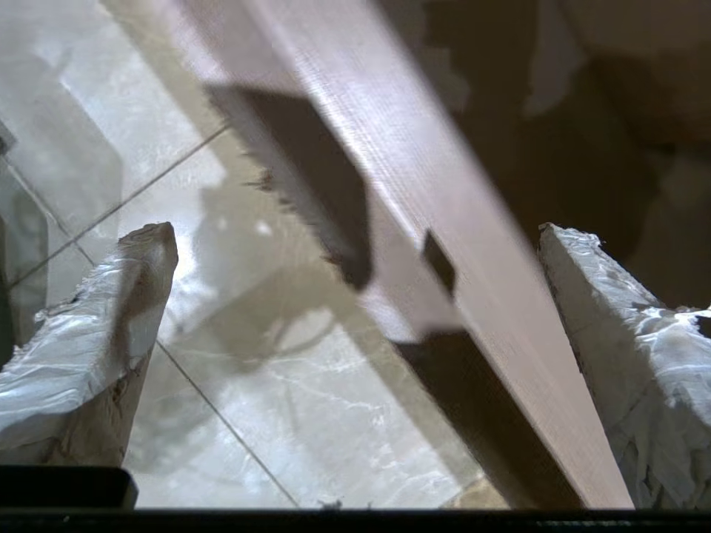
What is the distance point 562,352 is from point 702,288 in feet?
0.347

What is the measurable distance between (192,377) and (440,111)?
40.0 centimetres

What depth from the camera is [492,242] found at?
11.66 inches

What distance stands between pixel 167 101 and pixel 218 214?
0.120m

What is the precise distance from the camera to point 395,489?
1.966 feet

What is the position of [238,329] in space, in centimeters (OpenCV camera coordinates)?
(-12.9, 6.9, 51.4)

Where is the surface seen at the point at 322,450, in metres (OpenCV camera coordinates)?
(-0.040, 0.220, 0.566)

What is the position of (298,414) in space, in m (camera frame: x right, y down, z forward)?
(-0.068, 0.172, 0.547)

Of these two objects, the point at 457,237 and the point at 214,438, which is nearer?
the point at 457,237

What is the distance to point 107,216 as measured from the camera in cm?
48.6

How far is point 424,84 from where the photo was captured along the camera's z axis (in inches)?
10.80

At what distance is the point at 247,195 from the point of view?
482 mm

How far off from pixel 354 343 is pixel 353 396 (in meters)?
0.067

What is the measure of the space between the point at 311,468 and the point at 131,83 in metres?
0.471

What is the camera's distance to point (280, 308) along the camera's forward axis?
513mm

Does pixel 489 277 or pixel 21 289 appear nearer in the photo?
pixel 489 277

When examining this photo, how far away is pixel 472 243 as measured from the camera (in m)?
0.293

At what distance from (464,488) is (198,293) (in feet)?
1.360

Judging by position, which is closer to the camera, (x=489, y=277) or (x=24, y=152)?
(x=489, y=277)

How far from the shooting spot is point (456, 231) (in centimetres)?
29.0

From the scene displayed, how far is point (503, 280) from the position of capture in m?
0.299
